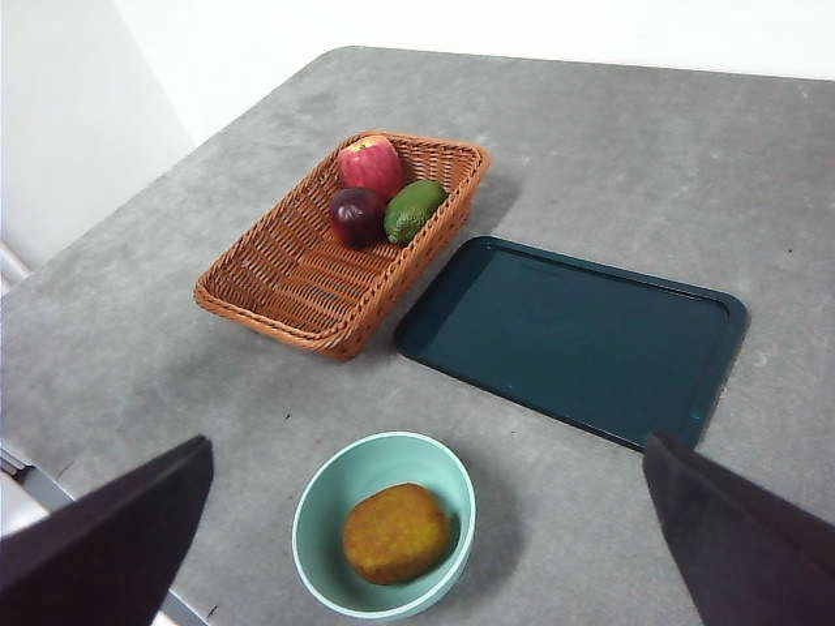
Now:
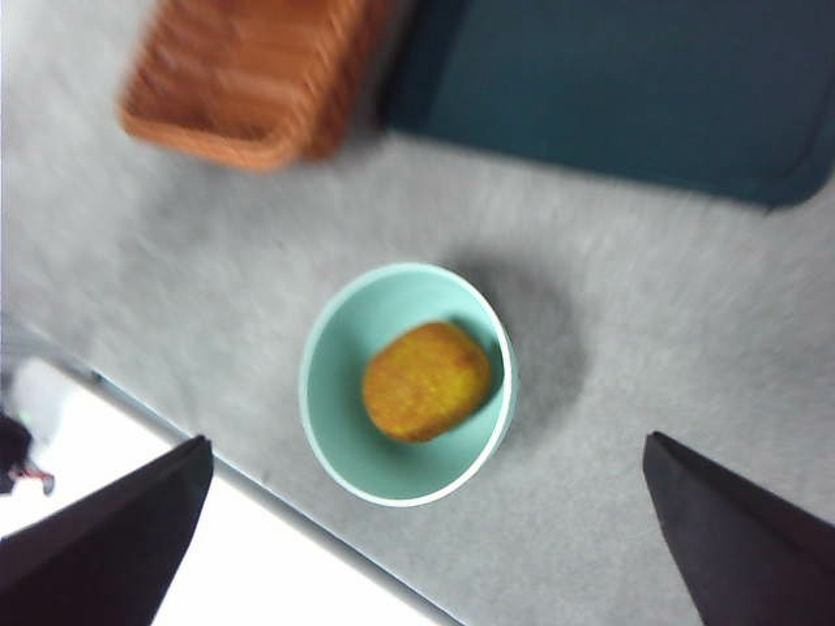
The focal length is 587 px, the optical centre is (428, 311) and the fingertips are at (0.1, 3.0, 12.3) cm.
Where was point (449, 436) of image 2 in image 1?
[401, 587]
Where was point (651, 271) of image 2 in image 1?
[576, 486]
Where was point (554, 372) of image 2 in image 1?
[496, 549]
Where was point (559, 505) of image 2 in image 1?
out of view
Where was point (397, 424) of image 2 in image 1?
[369, 557]
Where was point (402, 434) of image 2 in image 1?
[370, 568]
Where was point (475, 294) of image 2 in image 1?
[456, 461]
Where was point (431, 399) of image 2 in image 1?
[403, 539]
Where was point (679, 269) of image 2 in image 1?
[595, 487]
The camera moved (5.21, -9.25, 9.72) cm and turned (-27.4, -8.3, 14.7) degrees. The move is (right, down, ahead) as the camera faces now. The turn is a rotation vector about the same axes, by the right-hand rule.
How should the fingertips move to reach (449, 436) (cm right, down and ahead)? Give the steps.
In image 1: (401, 587)
Lens distortion: small
With the camera's turn undone = (401, 587) rotated by (27.4, 8.3, -14.7) degrees = (516, 279)
Disparity in y = 279 - 436 = -157 px
Pixels from centre = 279 - 311 = -32 px
Depth = (focal length * move down - pixels from centre * move ahead) / disparity = (587 * (-9.25) - (-32) * 9.72) / (-157) = (-5429.75 - (-311.04)) / (-157) = -5118.71 / (-157) = 32.6 cm
Right of the camera = (x - centre x) * depth / focal length = (449 - 428) * 32.6 / 587 = 1.2 cm
Down from the camera = (y - centre y) * depth / focal length = (436 - 311) * 32.6 / 587 = 6.9 cm
From the fingertips = (right, down, depth) - fingertips = (1.2, 6.9, 32.6) - (0.1, 3.0, 12.3) = (1.1, 3.9, 20.3) cm
Between the fingers? no
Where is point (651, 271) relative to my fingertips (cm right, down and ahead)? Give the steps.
In image 1: (576, 486)
Lens distortion: small
With the camera's turn undone = (576, 486) rotated by (27.4, 8.3, -14.7) degrees = (674, 146)
Disparity in y = 146 - 271 = -125 px
Pixels from centre = 146 - 311 = -165 px
Depth = (focal length * move down - pixels from centre * move ahead) / disparity = (587 * (-9.25) - (-165) * 9.72) / (-125) = (-5429.75 - (-1603.8)) / (-125) = -3825.95 / (-125) = 30.6 cm
Right of the camera = (x - centre x) * depth / focal length = (651 - 428) * 30.6 / 587 = 11.6 cm
Down from the camera = (y - centre y) * depth / focal length = (271 - 311) * 30.6 / 587 = -2.1 cm
From the fingertips = (right, down, depth) - fingertips = (11.6, -2.1, 30.6) - (0.1, 3.0, 12.3) = (11.5, -5.1, 18.3) cm
Between the fingers? no
